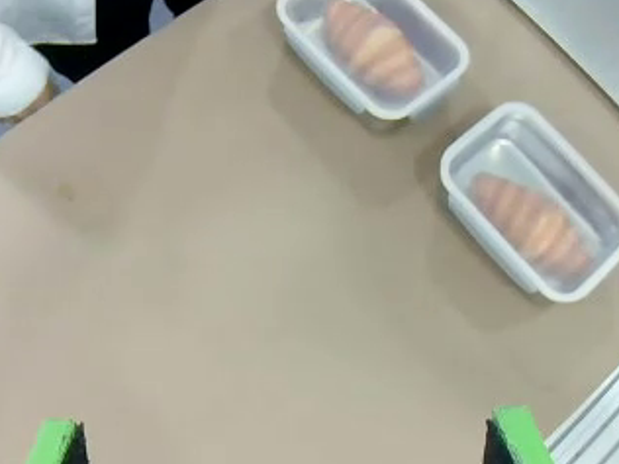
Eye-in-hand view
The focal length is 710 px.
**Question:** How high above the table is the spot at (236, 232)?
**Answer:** It's 0 mm up.

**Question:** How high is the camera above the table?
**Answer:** The camera is at 665 mm.

